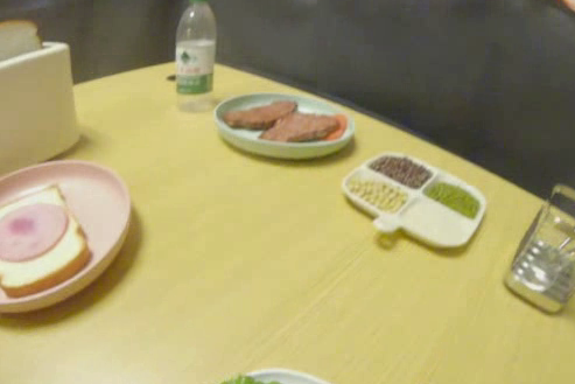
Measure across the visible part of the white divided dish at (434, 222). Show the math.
Actual size ≈ 17.0 cm
Opposite edges: (345, 177), (479, 222)
Size in pixels = √((479 − 345)² + (222 − 177)²) = 141 px
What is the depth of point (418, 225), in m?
0.402
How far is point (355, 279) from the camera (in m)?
0.344
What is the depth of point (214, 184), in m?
0.420
